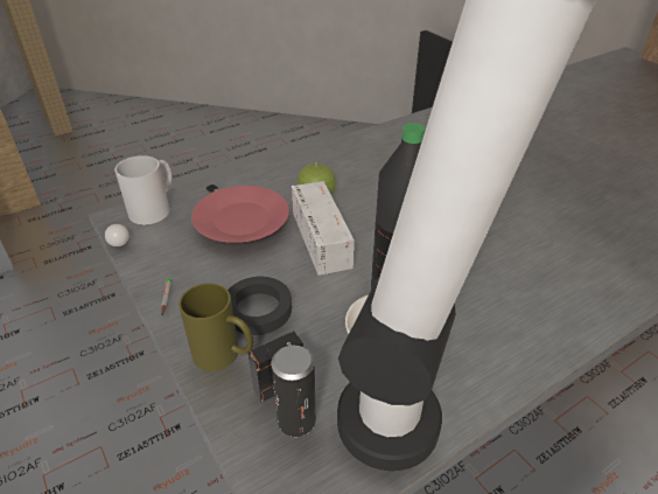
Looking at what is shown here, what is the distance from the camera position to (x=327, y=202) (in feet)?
3.392

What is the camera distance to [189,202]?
3.779ft

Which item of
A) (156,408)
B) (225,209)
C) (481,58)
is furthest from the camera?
(156,408)

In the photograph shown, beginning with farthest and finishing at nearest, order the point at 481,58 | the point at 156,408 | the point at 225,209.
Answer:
the point at 156,408 > the point at 225,209 > the point at 481,58

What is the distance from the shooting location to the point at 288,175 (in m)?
1.235

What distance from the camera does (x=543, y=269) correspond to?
39.04 inches

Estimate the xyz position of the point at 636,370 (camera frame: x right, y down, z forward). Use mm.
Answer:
(1081, 435, 1886)

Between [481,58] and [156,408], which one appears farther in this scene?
[156,408]

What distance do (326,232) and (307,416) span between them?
35.7cm

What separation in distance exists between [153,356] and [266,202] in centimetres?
105.6

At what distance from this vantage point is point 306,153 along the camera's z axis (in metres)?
1.311

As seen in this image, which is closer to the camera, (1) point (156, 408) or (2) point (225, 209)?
(2) point (225, 209)

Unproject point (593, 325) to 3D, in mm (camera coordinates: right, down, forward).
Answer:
(436, 129, 886)

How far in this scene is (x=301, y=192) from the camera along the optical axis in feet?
3.481

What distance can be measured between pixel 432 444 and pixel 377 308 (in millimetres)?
231

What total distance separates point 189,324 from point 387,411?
29.8cm

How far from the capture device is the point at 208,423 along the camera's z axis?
2.449 feet

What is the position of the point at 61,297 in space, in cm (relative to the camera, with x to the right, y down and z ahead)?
(-106.5, 19.9, 216.3)

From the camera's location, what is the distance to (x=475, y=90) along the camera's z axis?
1.260 feet

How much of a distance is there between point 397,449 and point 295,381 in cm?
16.0

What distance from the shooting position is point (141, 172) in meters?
1.105

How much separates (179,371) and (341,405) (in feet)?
0.846
